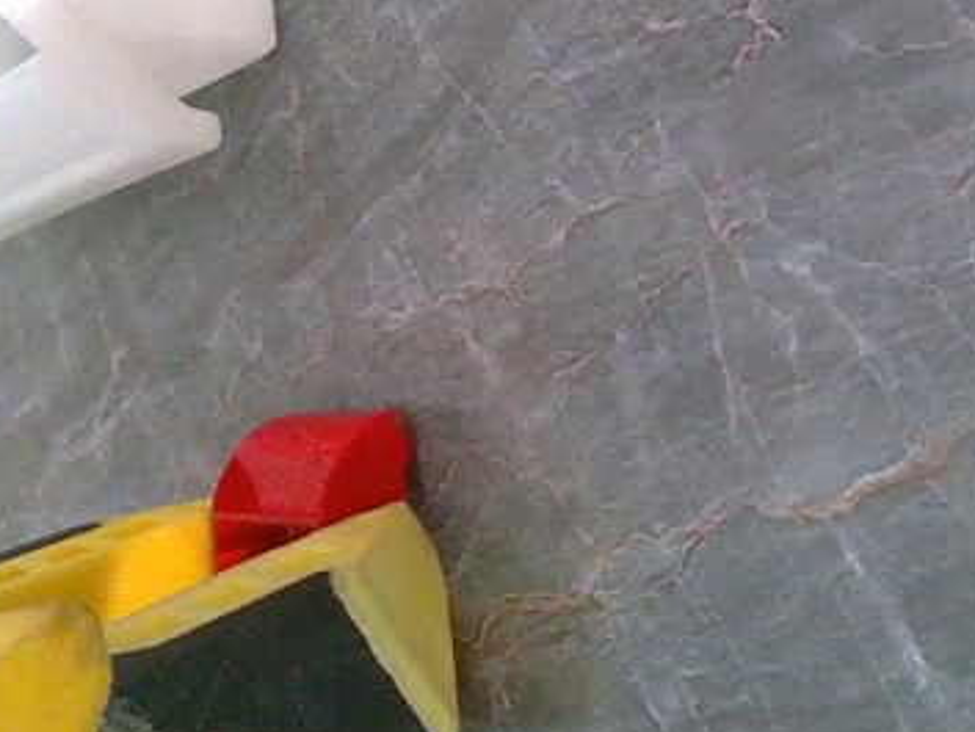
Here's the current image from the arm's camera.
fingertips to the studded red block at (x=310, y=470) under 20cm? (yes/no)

yes

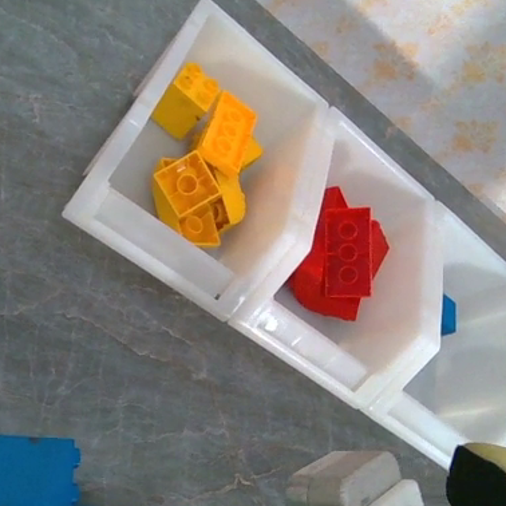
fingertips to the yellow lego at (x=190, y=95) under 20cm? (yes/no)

no

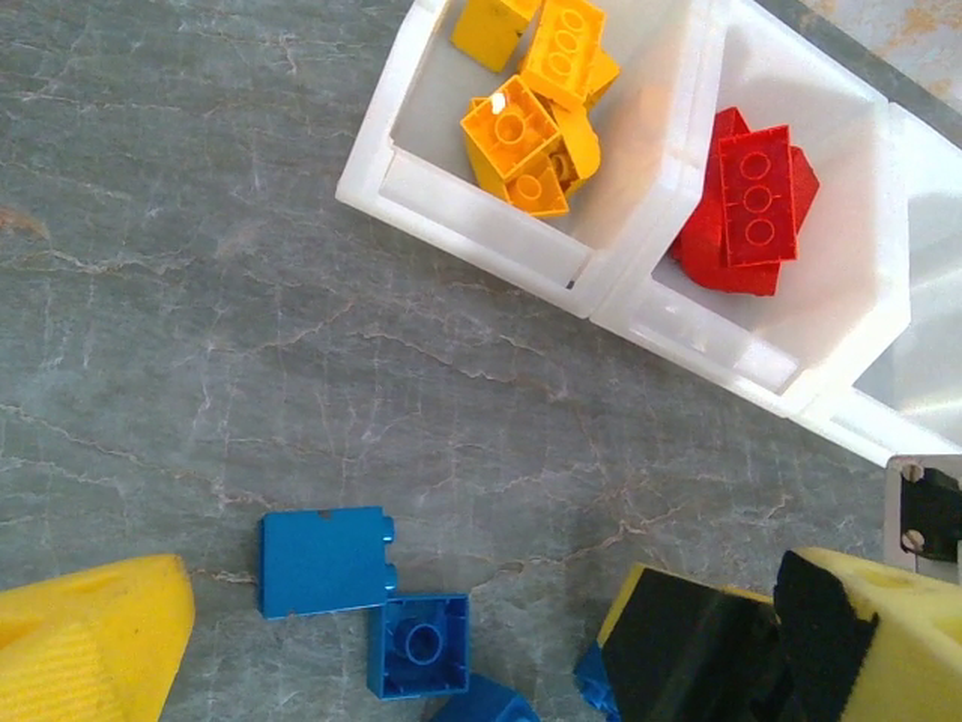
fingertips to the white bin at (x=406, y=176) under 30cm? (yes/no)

yes

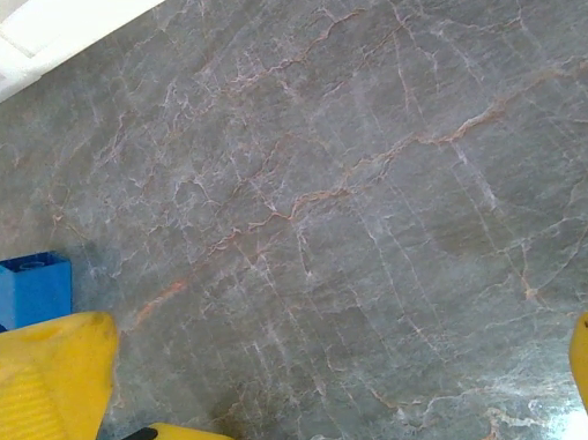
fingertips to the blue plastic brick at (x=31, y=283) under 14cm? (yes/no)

no

